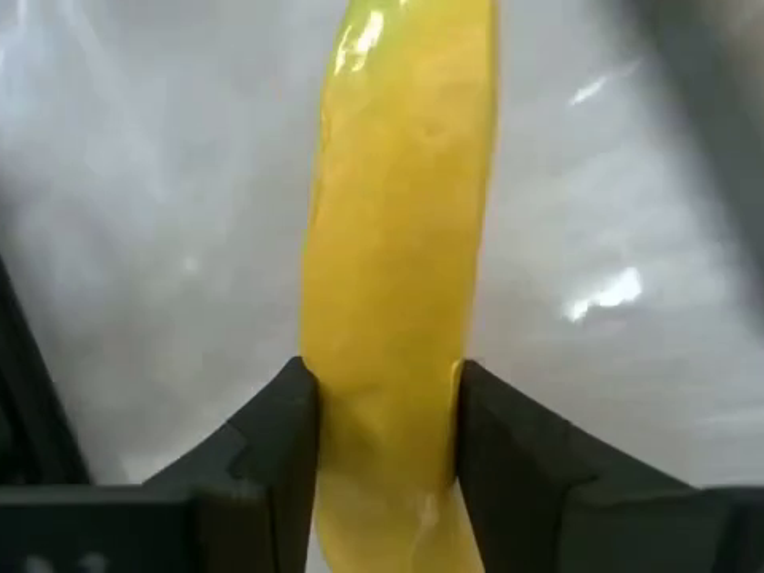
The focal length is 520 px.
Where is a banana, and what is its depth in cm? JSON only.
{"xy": [406, 239], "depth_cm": 8.3}
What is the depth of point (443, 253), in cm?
8.5
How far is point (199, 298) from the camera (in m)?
0.177
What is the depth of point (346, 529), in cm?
9.7
